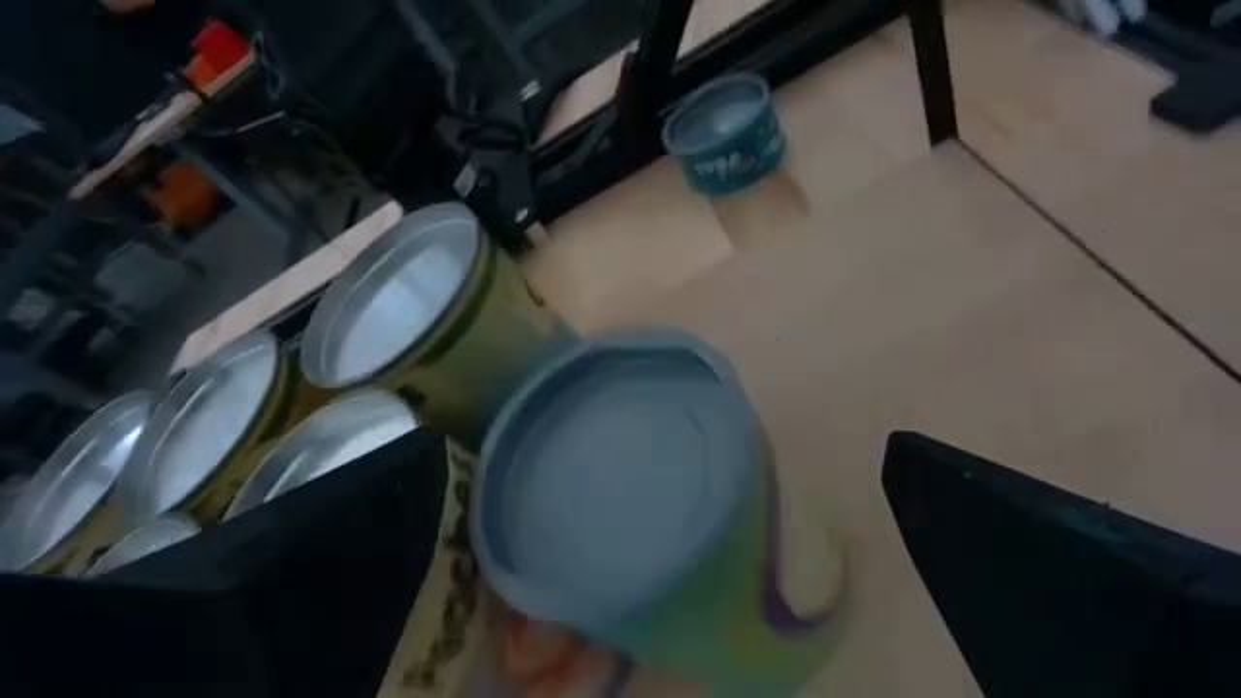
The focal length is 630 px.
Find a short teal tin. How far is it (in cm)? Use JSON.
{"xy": [722, 132], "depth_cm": 35.4}
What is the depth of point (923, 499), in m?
0.097
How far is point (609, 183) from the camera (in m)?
0.423
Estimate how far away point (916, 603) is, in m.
0.159
